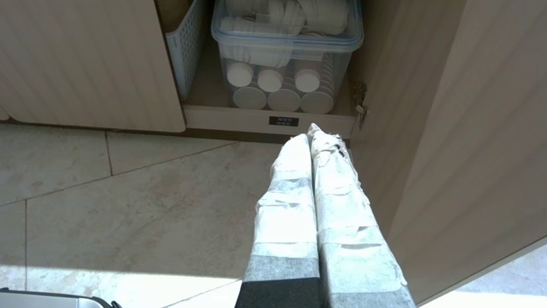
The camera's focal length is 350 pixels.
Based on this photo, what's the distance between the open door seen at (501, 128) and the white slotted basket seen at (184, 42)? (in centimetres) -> ~65 centimetres
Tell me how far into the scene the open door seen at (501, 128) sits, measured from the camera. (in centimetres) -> ~33 centimetres
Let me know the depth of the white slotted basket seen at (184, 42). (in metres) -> ~0.77 metres
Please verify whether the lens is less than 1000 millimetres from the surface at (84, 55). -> Yes
